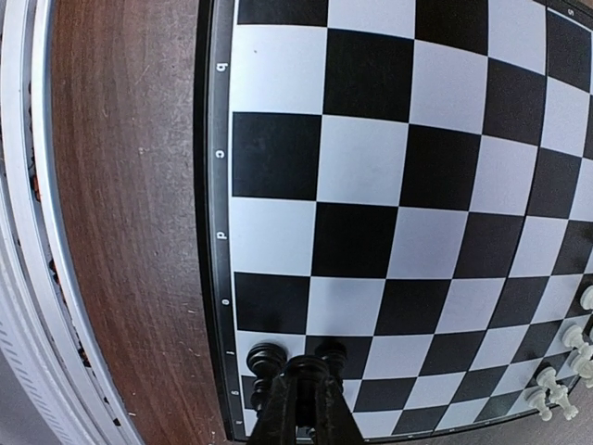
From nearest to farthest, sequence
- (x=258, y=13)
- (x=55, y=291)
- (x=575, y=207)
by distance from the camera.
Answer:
(x=258, y=13)
(x=575, y=207)
(x=55, y=291)

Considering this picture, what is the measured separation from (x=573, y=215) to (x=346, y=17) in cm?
14.1

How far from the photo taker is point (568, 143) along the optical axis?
10.5 centimetres

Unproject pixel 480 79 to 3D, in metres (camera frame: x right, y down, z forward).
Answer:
(0.068, -0.054, 0.098)

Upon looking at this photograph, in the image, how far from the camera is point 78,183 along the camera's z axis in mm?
130

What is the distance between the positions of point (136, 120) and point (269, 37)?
0.069 metres

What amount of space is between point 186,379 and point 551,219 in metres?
0.224

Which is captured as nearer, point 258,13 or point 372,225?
point 258,13

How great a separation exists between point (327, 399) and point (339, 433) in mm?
15

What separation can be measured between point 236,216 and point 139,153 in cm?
5.6

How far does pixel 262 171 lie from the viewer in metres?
0.112

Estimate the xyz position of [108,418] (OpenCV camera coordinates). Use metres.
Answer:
(-0.166, 0.171, 0.198)

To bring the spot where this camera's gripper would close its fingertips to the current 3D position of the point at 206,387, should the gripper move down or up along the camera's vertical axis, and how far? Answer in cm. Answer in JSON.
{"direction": "down", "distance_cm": 5.2}

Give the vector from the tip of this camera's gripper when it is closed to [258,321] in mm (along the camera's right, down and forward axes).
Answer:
(-21, -10, 42)

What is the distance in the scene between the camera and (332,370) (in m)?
0.137

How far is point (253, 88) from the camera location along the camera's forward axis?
10.2 cm

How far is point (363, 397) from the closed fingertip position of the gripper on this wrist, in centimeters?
8.3

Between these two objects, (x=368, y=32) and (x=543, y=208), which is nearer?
(x=368, y=32)

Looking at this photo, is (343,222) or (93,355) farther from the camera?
(93,355)

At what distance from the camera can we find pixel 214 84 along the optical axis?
10.1 centimetres

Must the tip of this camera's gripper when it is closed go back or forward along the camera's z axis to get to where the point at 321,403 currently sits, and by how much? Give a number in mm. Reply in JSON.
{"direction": "back", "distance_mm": 17}

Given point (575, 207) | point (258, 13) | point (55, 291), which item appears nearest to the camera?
point (258, 13)

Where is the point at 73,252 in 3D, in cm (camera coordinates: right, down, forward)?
(-12.7, 1.8, 14.3)

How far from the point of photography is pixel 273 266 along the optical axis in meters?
0.125

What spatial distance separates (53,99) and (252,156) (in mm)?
112

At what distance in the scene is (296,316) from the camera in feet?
0.438

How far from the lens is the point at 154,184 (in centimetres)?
13.0
